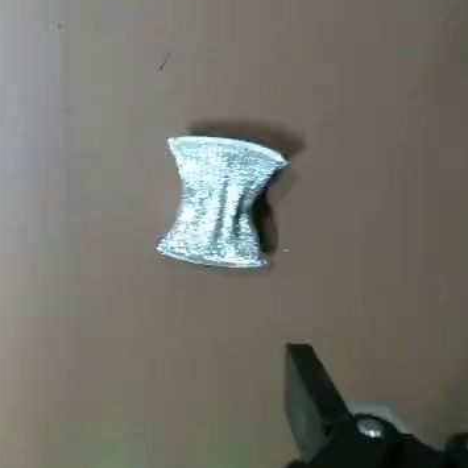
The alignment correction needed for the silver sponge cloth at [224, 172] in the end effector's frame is 5.3 cm to the right and 2.5 cm up.
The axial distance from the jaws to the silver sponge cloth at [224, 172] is 24.9 cm.
